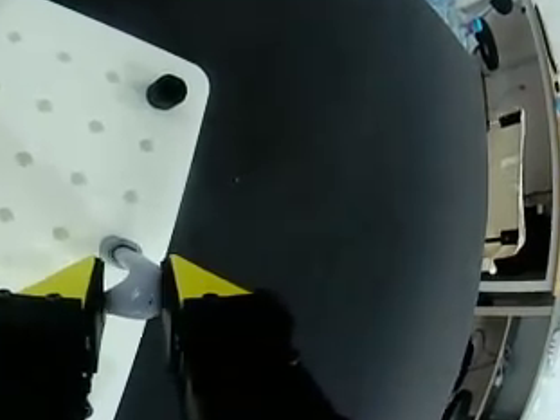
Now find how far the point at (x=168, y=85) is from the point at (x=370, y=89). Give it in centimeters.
About 15 cm, straight-line.
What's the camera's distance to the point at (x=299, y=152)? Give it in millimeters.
Estimated at 187 mm.
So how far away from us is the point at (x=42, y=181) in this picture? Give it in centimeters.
The camera is 11 cm from the point at (x=42, y=181).
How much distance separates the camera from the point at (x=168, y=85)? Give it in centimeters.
The camera is 12 cm from the point at (x=168, y=85).
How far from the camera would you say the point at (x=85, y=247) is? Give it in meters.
Estimated at 0.12 m.
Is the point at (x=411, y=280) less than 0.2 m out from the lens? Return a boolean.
False
